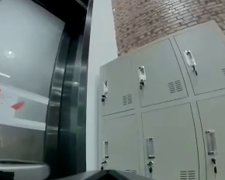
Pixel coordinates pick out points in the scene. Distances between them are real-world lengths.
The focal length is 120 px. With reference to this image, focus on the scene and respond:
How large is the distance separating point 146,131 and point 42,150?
0.658 meters

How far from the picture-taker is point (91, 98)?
86.4 cm

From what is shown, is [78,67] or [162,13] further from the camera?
[162,13]

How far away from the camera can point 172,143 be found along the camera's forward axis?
1.576 feet

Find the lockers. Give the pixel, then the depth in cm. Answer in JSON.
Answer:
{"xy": [174, 117], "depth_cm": 52.7}

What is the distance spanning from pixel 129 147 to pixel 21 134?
647mm

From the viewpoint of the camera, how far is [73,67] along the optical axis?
0.923 meters

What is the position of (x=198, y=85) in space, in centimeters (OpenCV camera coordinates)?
(42.4, -3.6, 51.5)

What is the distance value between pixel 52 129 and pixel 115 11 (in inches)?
88.18

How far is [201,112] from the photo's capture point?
1.511 feet

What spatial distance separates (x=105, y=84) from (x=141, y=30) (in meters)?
1.030

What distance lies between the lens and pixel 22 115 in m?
0.607

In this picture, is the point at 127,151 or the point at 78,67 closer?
the point at 127,151

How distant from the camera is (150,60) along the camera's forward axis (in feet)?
2.429

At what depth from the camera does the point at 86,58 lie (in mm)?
945

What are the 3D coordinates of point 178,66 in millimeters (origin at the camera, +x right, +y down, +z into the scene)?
(365, -143, 618)

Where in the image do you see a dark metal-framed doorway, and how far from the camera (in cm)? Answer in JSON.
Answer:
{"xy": [60, 70], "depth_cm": 96.1}

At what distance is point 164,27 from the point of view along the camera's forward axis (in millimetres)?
1296
